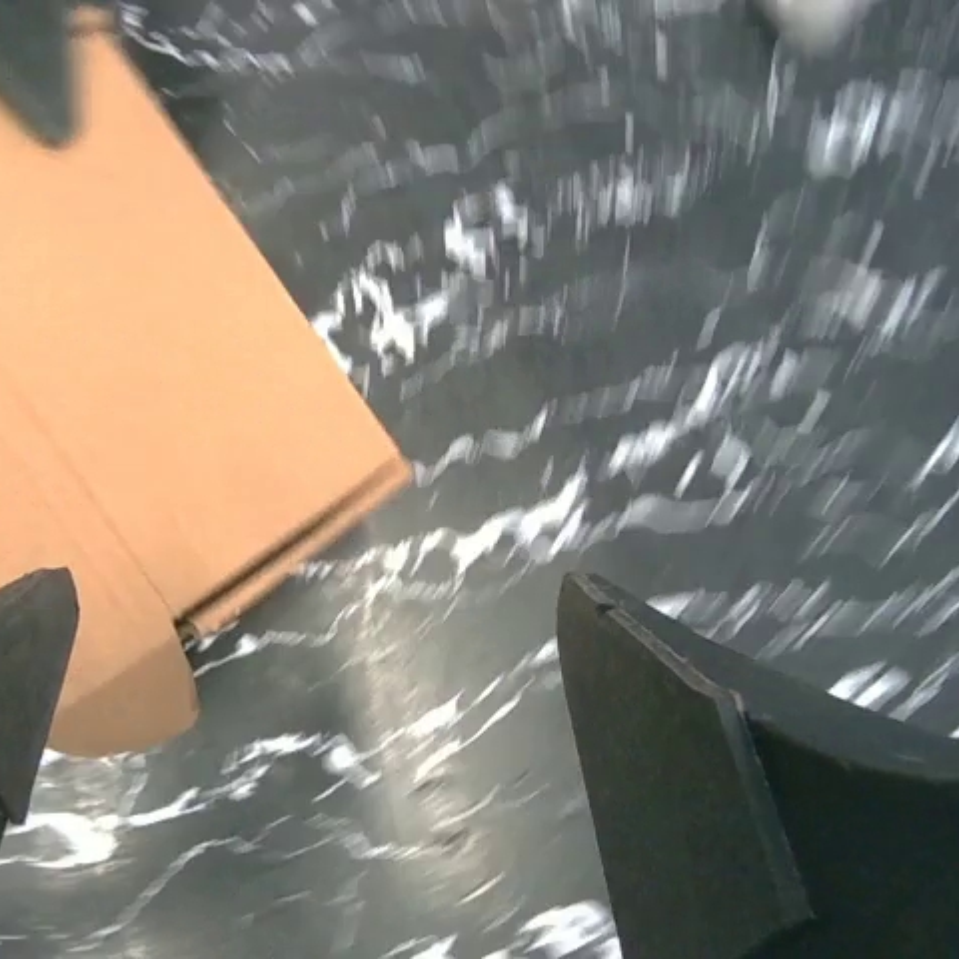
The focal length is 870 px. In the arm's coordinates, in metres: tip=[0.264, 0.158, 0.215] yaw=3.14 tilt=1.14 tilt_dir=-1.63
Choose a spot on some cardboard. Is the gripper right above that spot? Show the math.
Cardboard: at (14, 310)
Going straight down, the gripper lands at: (261, 666)
Gap right in the picture ≈ -0.077 m
Gap up in the picture ≈ 0.093 m
Picture right, in the arm's axes = (cos(yaw), sin(yaw)) = (cos(3.14), sin(3.14)) = (-1.000, 0.002)
Picture up, in the arm's axes = (-sin(yaw), cos(yaw)) = (-0.002, -1.000)
Move = gap right · picture right + gap up · picture up = -0.077 · (-1.000, 0.002) + 0.093 · (-0.002, -1.000) = (0.077, -0.093) m
Target = tip + move = (0.264, 0.158) + (0.077, -0.093) = (0.341, 0.065) m
Length of the move = √(0.077² + (-0.093)²) = 0.121 m
Lined up (within 0.02 m)? 0.121 ≥ 0.02, so no
